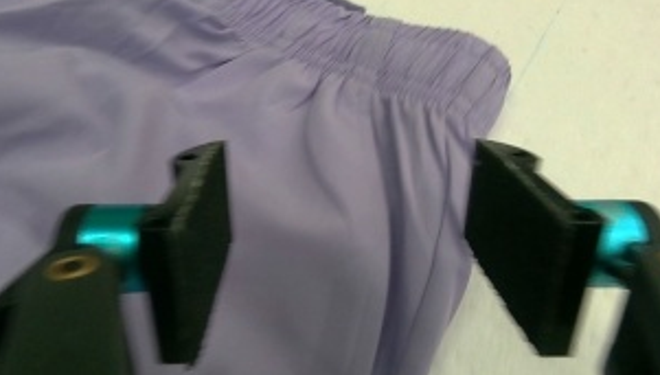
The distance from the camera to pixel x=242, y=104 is 169 millimetres.
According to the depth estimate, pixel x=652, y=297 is 67 millimetres from the camera.
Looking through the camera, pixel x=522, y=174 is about 88 millimetres away.
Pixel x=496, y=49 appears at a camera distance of 210 millimetres.
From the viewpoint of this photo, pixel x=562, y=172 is 180 millimetres away.
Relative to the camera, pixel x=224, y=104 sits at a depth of 169 millimetres.
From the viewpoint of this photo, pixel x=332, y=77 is 179 millimetres away.
